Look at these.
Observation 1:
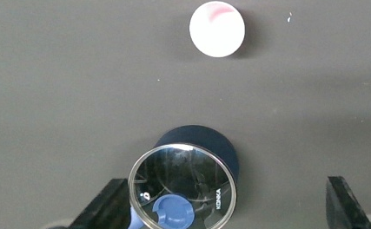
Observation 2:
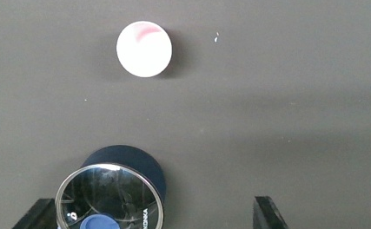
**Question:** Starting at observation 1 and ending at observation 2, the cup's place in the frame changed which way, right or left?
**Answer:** left

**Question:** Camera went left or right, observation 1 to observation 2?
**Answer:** right

